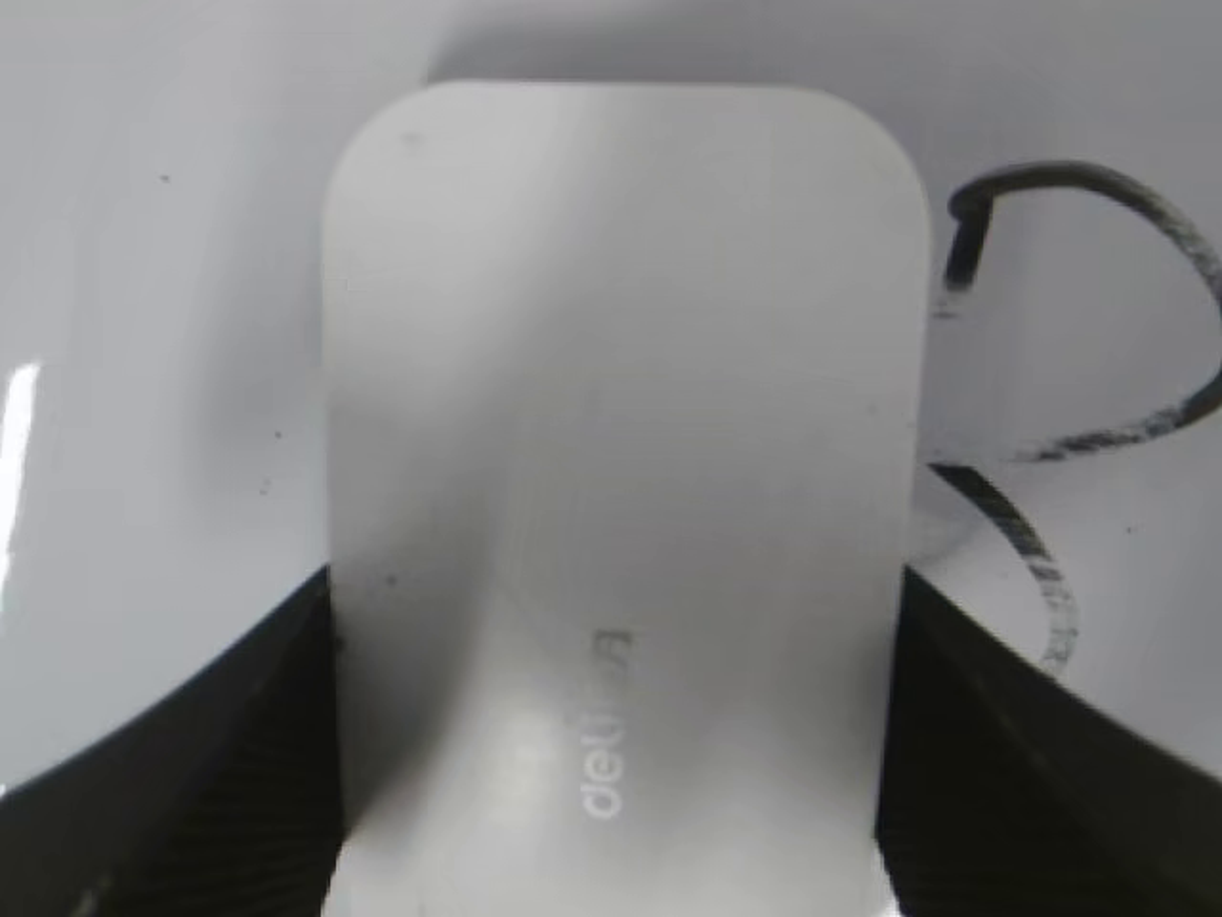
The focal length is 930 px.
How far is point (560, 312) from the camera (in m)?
0.094
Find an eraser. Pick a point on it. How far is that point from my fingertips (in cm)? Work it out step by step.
Where the fingertips would meet: at (606, 620), depth ≈ 12.1 cm
Eraser: at (611, 438), depth ≈ 9.6 cm
Forward = object depth - fingertip depth = 9.6 - 12.1 = -2.5 cm
Right of the fingertips ≈ 0.1 cm
Down from the fingertips ≈ -2.4 cm
Distance = sqrt(forward^2 + right^2 + down^2) = sqrt((-2.5)^2 + 0.1^2 + (-2.4)^2) = 3.5 cm
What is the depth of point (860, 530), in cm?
9.7
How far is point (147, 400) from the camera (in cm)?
13.8
